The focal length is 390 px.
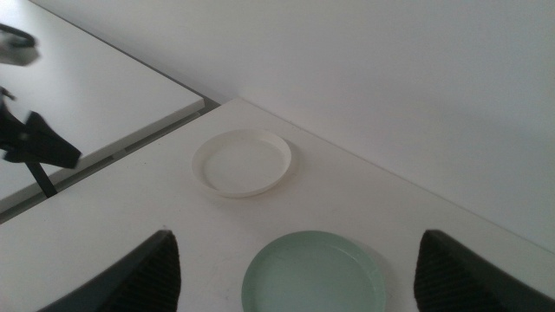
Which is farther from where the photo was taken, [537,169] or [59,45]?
[59,45]

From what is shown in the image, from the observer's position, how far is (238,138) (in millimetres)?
775

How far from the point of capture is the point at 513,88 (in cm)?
47.2

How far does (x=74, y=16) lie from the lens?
1.356m

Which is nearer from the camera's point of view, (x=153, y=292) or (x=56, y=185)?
(x=153, y=292)

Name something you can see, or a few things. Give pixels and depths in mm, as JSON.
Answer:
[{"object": "white bowl", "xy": [241, 162], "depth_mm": 724}, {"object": "mint green bowl", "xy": [314, 273], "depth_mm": 547}]

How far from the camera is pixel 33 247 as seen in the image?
23.94 inches

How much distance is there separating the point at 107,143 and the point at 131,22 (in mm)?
464

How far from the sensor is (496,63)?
1.544ft

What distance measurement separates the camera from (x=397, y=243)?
0.584m

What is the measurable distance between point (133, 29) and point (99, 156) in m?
0.485

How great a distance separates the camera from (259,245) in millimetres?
590

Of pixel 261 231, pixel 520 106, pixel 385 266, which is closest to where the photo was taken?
pixel 520 106

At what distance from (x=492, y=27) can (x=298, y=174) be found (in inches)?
14.56

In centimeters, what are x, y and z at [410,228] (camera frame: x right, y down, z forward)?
(20.3, 11.2, 60.2)

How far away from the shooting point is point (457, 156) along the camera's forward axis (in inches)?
22.79

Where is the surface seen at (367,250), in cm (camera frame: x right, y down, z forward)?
(13.1, 14.0, 57.7)

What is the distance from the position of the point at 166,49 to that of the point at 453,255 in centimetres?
104.0
